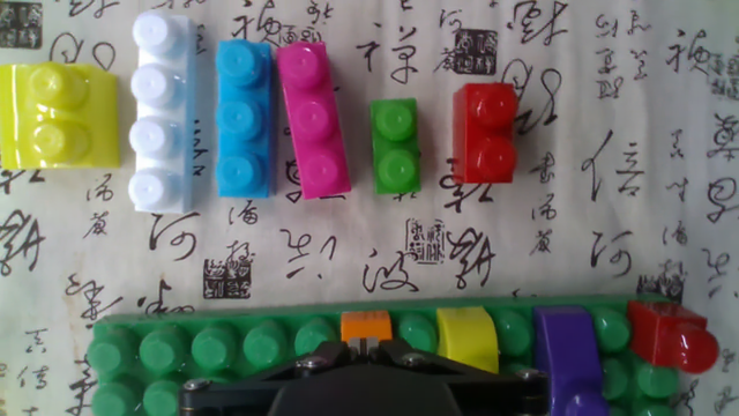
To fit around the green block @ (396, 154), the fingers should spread 1.1 inches.
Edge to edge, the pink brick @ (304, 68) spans 1.1 inches.
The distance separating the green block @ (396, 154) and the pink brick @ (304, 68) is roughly 3.0 inches.
